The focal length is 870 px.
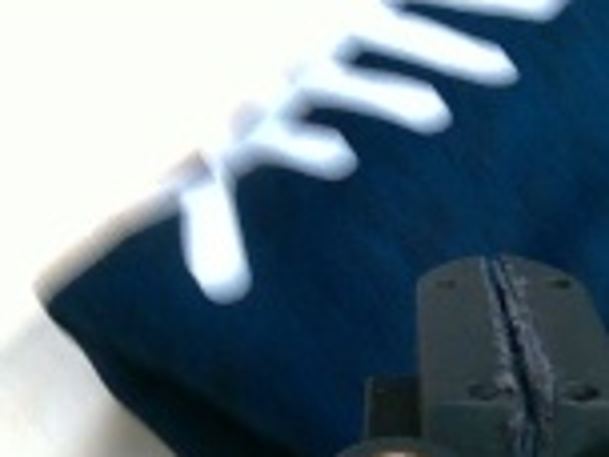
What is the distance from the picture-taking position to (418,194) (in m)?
0.181

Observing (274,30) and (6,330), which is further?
(274,30)

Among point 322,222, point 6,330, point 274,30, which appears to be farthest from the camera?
point 274,30

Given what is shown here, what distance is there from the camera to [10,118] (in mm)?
246

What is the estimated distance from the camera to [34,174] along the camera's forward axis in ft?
0.777

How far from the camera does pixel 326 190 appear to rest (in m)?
0.178

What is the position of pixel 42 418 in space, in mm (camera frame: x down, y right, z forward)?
(43, -59, 204)

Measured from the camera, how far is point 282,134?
7.35 inches

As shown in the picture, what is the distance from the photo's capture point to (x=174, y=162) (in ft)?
0.797

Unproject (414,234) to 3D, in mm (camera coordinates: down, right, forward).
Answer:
(1, 23, 175)

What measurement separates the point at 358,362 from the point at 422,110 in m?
0.063

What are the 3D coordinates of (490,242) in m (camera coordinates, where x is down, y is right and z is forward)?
(0.003, 0.040, 0.180)

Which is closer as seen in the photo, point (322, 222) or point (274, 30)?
point (322, 222)

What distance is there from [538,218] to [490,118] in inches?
1.04

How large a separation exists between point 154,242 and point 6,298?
6.3cm

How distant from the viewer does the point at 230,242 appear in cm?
17.3

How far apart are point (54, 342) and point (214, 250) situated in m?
0.063

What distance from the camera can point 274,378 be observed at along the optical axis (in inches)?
6.29

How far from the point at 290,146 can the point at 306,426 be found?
0.060m

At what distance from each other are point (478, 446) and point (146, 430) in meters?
0.139

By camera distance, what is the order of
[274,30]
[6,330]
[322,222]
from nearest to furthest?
[322,222]
[6,330]
[274,30]

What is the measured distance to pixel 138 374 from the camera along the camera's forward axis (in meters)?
0.181
